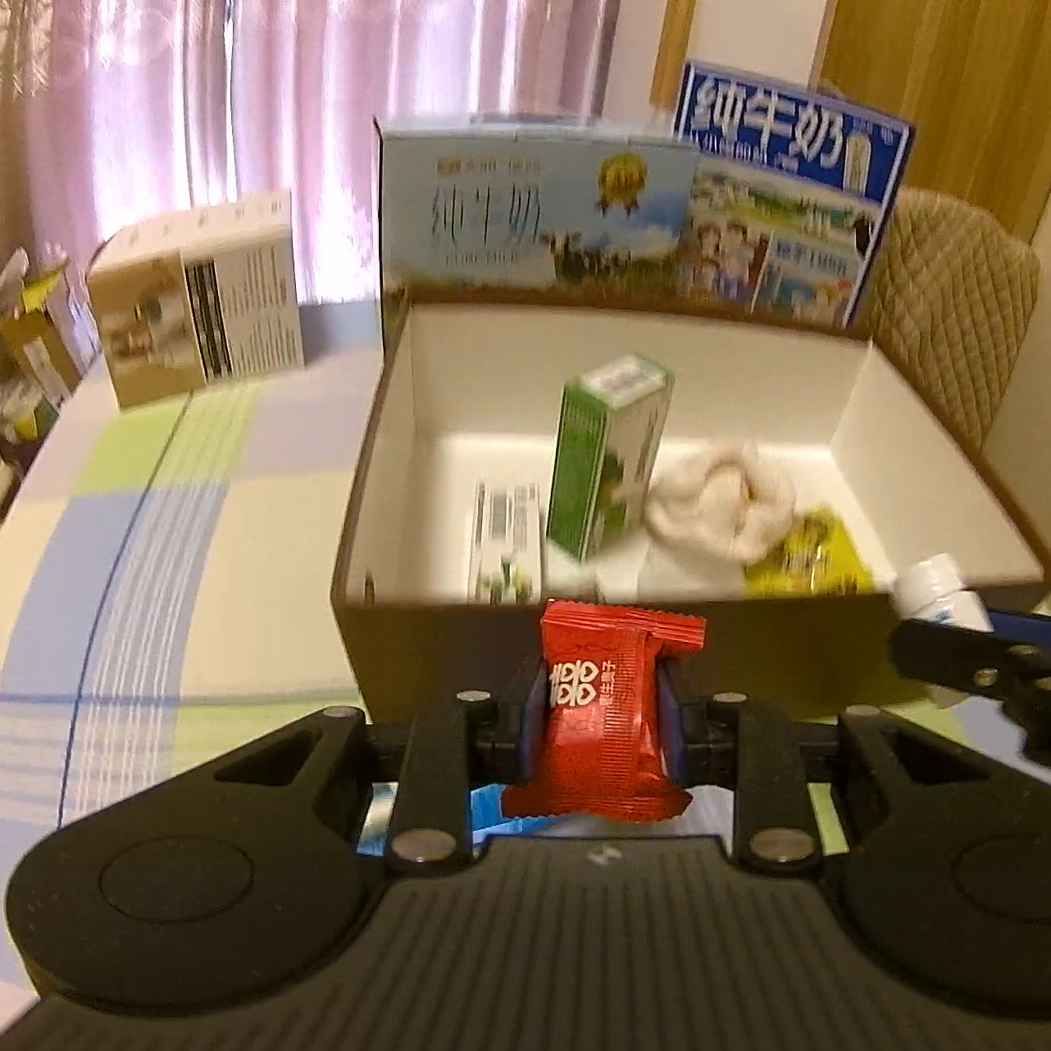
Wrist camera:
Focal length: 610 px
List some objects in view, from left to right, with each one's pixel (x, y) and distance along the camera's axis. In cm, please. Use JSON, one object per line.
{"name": "small white box", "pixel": [199, 298], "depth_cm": 38.1}
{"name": "small white box", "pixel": [506, 564], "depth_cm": 32.8}
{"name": "blue milk carton box", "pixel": [602, 211], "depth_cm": 47.8}
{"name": "green white box", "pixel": [612, 418], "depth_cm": 29.6}
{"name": "white fabric bundle", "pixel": [714, 514], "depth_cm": 34.4}
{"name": "blue milk carton box", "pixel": [794, 188], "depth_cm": 50.8}
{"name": "yellow snack packet", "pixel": [817, 555], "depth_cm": 38.0}
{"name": "beige quilted chair", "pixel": [950, 298], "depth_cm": 71.5}

